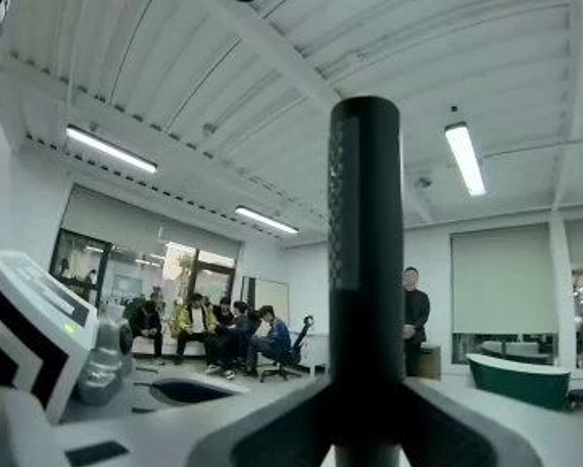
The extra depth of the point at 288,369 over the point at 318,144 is 129 centimeters.
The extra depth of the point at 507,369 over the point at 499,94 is 29 centimeters.
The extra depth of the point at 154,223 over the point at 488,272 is 185 centimeters.
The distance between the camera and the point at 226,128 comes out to 256 centimeters.
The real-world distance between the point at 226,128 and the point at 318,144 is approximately 97 centimeters.
